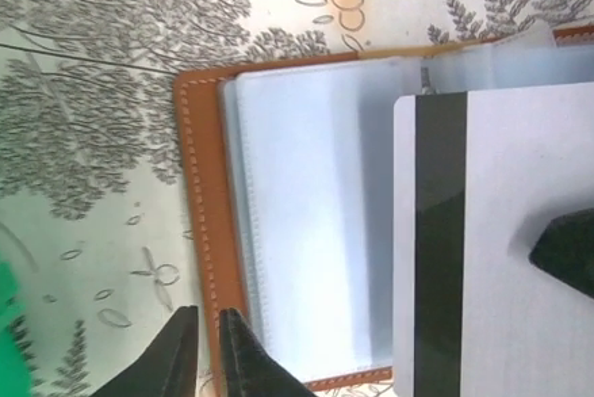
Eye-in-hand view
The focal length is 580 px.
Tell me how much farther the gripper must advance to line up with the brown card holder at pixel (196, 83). 2.7 in
